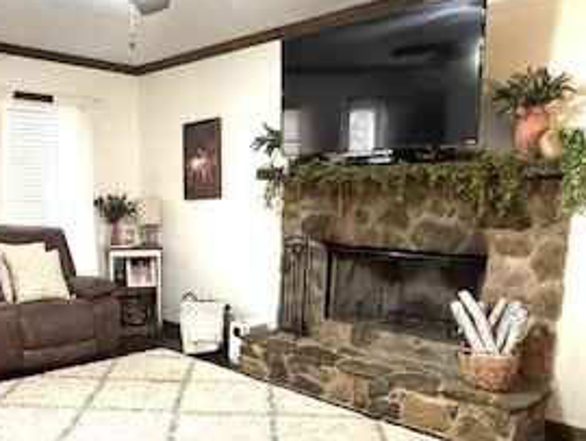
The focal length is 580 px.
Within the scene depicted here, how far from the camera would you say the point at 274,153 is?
14.0 feet

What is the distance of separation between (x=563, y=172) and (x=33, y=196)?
12.6 feet

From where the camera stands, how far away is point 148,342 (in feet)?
15.1

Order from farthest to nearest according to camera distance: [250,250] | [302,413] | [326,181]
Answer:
1. [250,250]
2. [326,181]
3. [302,413]

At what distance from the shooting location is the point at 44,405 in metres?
3.05

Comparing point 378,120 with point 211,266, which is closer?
point 378,120

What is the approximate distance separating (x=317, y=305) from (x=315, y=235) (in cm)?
49

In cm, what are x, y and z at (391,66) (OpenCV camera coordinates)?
(49, -82, 353)

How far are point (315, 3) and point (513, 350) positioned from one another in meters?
2.39

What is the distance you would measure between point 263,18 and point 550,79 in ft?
6.12

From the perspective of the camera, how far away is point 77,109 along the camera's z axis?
4961mm

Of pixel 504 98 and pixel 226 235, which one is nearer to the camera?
pixel 504 98

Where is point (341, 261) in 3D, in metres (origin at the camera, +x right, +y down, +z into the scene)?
(0.29, 0.31, 4.14)

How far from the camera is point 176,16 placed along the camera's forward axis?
404 centimetres

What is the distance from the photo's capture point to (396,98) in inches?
139

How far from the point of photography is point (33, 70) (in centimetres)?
472

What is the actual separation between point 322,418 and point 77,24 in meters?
3.12

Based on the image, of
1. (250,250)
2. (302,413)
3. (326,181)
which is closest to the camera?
(302,413)

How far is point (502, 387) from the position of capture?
10.1 ft

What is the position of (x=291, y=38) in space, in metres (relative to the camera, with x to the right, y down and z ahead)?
(-0.07, -1.16, 4.07)

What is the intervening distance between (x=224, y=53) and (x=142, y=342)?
2.43m

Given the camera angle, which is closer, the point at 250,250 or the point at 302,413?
the point at 302,413

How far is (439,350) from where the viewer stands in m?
3.60
